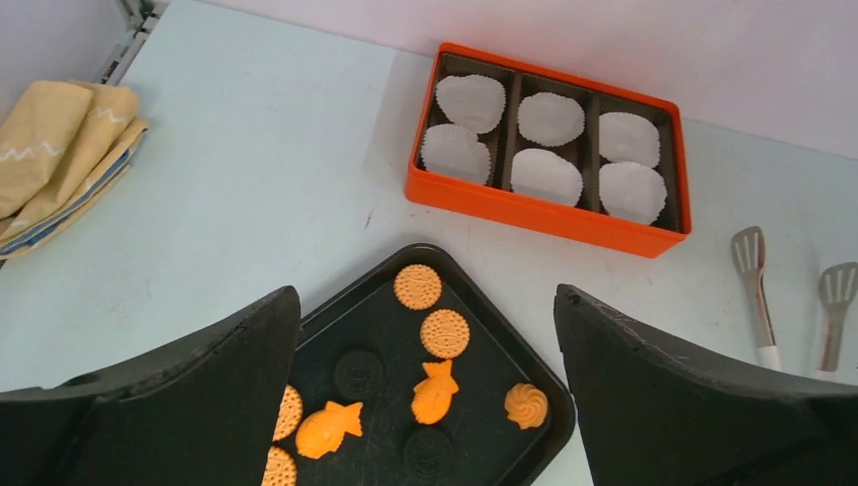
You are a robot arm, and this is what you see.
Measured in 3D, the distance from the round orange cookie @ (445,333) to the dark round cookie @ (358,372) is 91 mm.
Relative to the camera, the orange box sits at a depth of 474 mm.
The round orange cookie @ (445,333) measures 48 mm across.
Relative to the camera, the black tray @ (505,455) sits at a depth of 400 mm.
